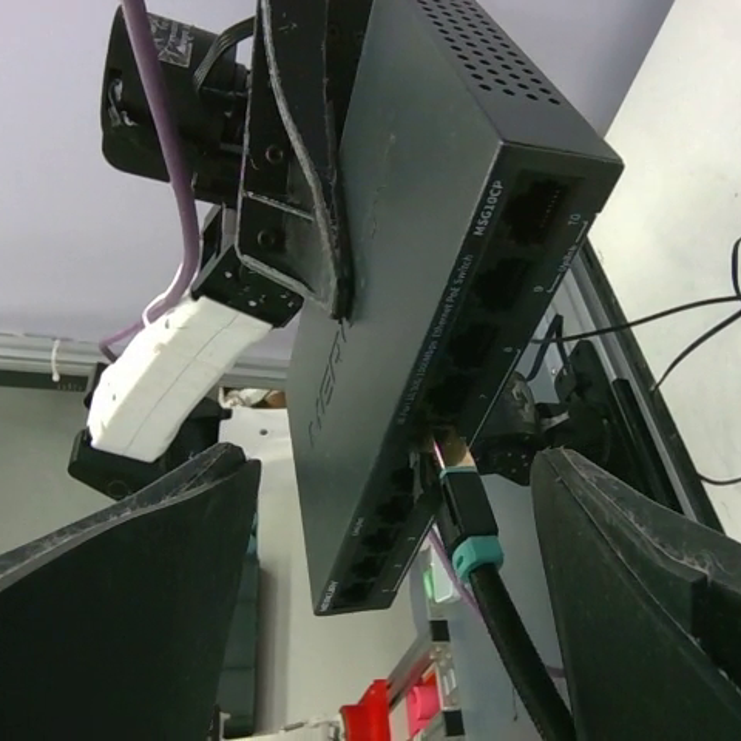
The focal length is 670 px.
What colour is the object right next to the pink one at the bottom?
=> Red
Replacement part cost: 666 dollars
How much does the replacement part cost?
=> The replacement part costs 666 dollars.
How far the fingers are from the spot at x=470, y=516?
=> 23 millimetres.
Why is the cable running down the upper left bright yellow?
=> The cable at the upper left is purple, not yellow.
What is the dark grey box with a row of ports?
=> An Ethernet PoE switch
